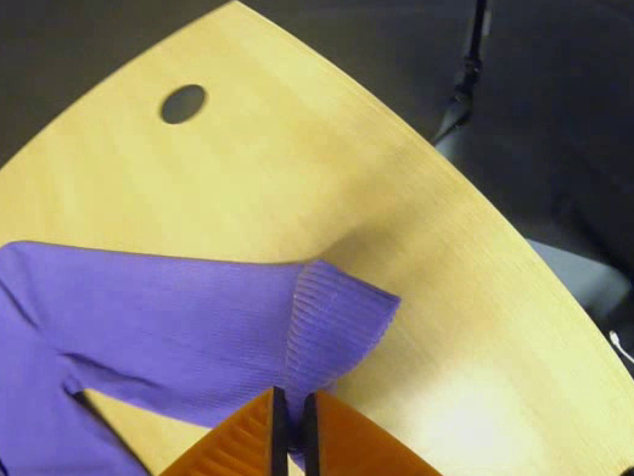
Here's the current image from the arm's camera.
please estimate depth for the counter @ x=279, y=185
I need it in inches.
12.2 inches

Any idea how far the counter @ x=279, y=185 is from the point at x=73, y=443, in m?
0.319 metres

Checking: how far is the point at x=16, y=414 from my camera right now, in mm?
265 millimetres

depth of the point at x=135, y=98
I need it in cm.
38.7 centimetres

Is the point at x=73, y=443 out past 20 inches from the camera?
No

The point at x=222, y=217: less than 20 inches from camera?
Yes

